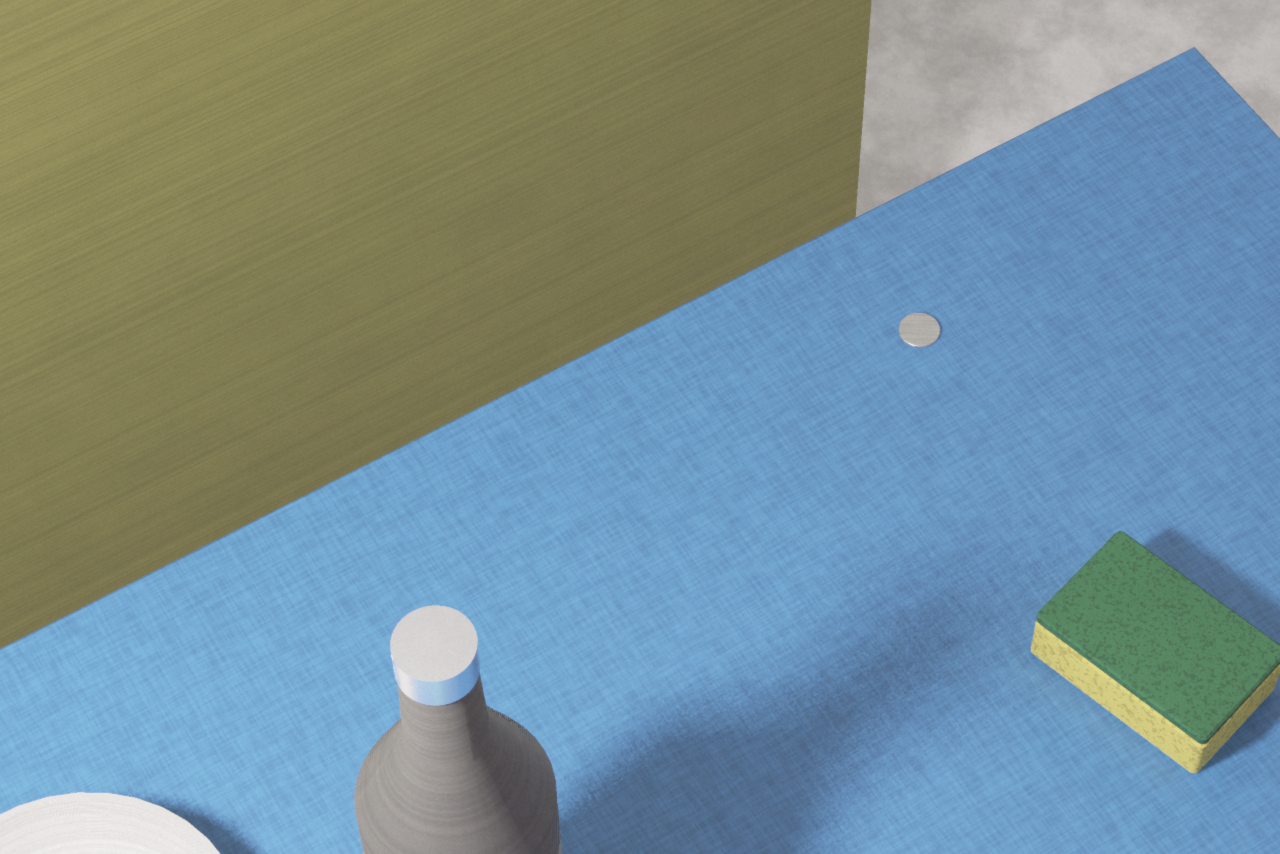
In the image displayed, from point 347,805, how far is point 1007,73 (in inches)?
50.24

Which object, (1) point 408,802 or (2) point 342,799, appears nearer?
(1) point 408,802

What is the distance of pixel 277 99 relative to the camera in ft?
5.56

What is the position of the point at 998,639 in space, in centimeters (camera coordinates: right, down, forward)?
(16.3, 9.7, 139.1)

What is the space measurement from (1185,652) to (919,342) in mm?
220

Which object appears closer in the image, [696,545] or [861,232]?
[696,545]

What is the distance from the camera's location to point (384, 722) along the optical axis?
54.02 inches

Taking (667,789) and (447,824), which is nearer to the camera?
(447,824)

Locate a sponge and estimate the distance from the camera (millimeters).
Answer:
(1157,651), 1348 millimeters

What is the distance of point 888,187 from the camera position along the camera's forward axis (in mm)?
2402

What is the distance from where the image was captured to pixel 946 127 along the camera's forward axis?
2435 millimetres

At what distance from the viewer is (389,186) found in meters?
1.81

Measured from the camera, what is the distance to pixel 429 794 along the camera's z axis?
110.1 cm

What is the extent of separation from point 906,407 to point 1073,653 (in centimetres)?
16.6

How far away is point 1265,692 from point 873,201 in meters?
1.08

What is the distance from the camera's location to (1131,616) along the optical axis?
1.36 meters

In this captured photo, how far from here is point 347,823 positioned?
52.94 inches

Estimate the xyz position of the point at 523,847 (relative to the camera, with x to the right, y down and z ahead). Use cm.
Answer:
(-4.3, 15.5, 112.7)
